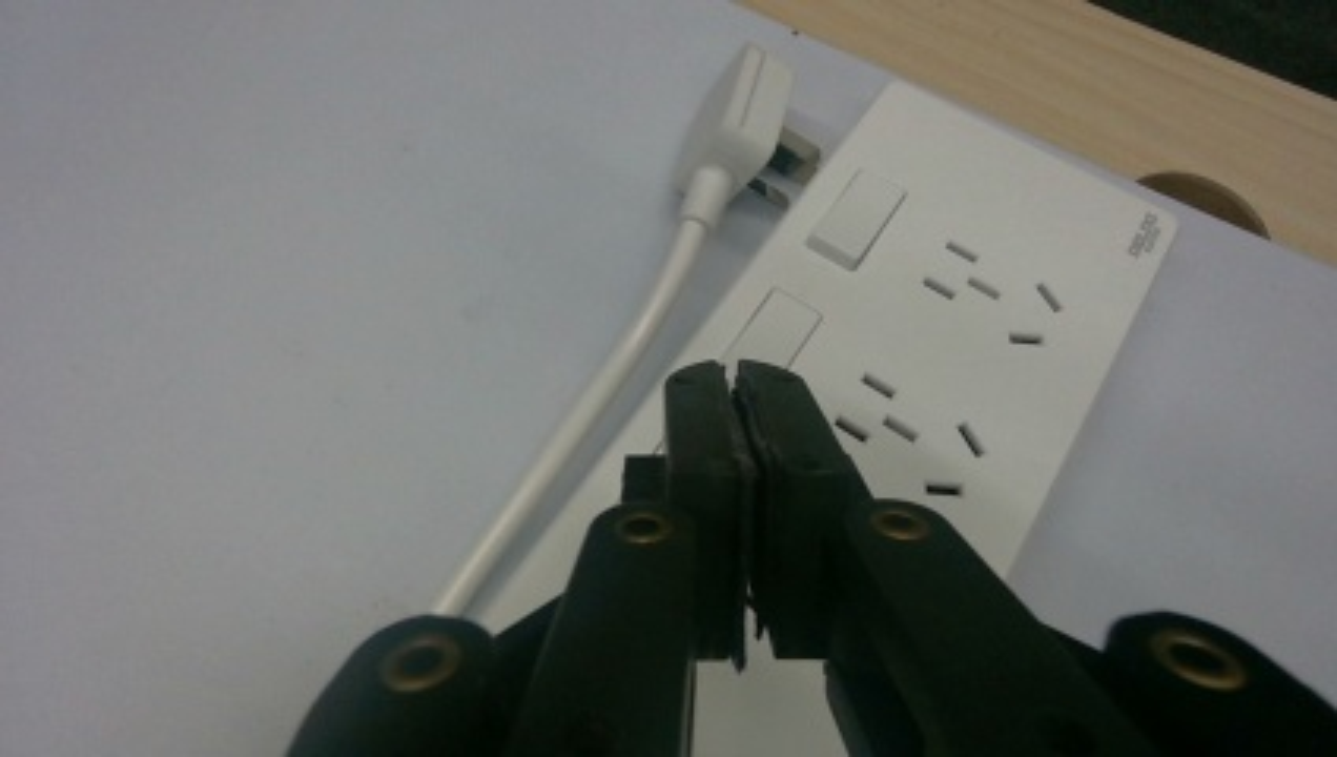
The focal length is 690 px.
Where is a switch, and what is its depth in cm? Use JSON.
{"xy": [843, 238], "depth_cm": 16.8}
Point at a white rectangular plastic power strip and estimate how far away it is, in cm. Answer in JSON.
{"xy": [941, 291], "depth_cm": 16.3}
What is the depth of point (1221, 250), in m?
0.19
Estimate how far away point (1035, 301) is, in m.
0.16
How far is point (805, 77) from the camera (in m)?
0.22
